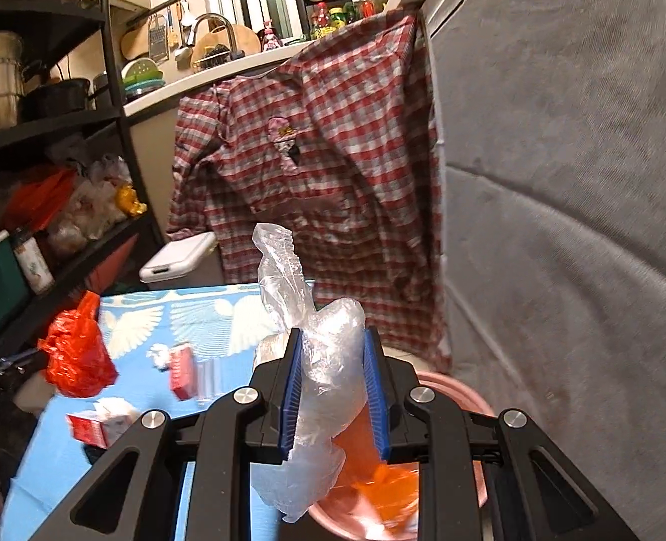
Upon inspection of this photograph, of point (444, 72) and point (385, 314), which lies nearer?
point (444, 72)

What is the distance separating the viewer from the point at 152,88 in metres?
1.010

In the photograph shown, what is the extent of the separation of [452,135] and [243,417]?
0.404 m

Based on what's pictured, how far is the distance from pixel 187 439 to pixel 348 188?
24.93 inches

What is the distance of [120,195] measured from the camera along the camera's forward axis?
81.2cm

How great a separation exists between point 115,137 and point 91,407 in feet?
2.766

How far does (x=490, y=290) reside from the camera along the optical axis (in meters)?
0.323

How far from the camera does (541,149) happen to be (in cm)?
17.6

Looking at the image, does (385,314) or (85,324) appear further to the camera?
(385,314)

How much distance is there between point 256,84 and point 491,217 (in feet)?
2.167

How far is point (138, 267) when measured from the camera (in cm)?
91.4

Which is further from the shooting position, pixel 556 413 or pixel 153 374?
pixel 153 374

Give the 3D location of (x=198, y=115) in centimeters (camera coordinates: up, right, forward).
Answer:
(44.2, -38.6, 74.3)

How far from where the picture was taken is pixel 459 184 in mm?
375

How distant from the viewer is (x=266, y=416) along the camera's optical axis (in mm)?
74

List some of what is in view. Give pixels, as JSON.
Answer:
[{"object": "pink round basin", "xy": [475, 406]}, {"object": "clear plastic bag", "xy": [318, 386]}]

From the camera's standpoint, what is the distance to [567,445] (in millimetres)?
158

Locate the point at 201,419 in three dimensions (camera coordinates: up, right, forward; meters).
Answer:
(-0.040, -0.035, 0.071)
